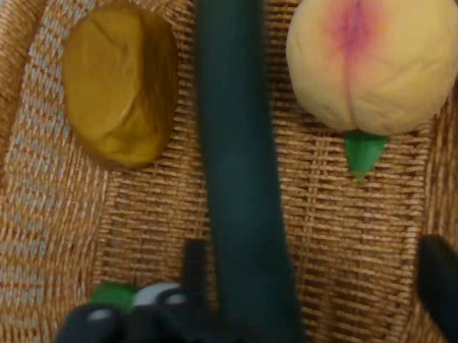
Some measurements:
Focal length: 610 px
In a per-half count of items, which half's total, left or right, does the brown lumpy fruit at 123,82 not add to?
right
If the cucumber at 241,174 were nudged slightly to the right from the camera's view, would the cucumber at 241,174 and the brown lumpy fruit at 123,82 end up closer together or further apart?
further apart
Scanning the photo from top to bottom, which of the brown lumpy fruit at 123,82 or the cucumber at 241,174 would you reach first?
the brown lumpy fruit
